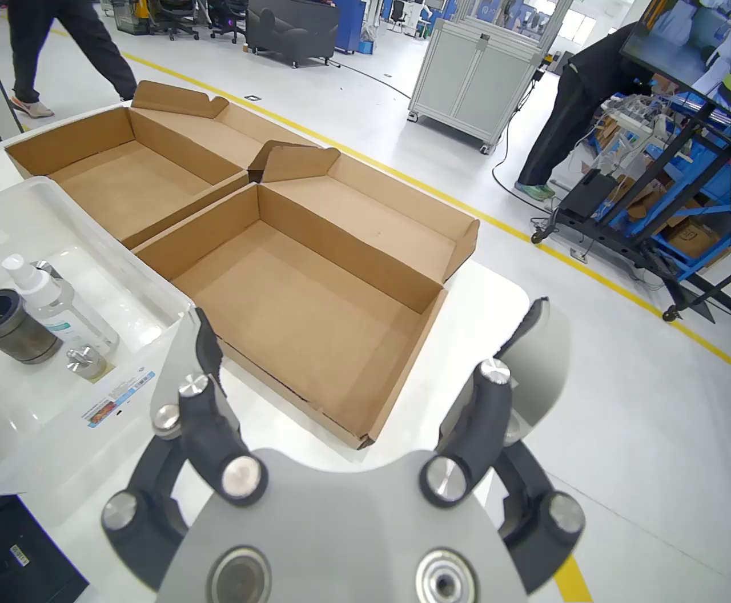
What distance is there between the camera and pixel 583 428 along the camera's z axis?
96.8 cm

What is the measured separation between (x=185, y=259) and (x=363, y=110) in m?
2.638

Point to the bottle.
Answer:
(39, 296)

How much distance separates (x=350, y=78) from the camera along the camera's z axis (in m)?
3.008

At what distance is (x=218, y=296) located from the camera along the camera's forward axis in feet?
1.181

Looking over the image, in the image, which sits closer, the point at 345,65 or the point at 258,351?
the point at 258,351

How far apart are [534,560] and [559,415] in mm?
1251

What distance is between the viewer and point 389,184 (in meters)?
0.550

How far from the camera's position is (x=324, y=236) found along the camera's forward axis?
411 mm

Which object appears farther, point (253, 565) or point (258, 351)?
point (258, 351)

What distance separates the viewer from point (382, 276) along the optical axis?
0.401 m

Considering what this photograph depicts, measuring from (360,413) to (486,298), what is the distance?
0.963 feet

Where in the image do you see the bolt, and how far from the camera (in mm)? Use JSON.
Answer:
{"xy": [87, 361], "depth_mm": 242}

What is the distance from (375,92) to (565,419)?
325.4cm

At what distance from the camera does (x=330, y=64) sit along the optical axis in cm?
322.3

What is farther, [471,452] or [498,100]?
[498,100]

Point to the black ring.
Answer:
(22, 334)

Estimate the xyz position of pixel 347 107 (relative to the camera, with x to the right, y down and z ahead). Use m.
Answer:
(-0.086, -1.649, 2.424)

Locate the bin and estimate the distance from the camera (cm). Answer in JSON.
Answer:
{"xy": [87, 217], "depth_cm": 27.7}

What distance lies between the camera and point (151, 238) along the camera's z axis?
313mm

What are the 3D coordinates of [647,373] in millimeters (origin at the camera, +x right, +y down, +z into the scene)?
(1399, 403, 1195)
